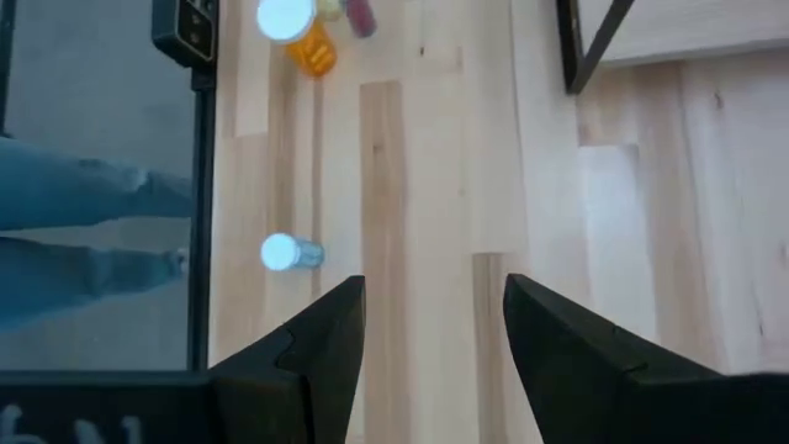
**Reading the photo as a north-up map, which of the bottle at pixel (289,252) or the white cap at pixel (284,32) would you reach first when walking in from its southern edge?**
the bottle

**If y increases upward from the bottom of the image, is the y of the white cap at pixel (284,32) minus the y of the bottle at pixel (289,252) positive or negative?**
positive

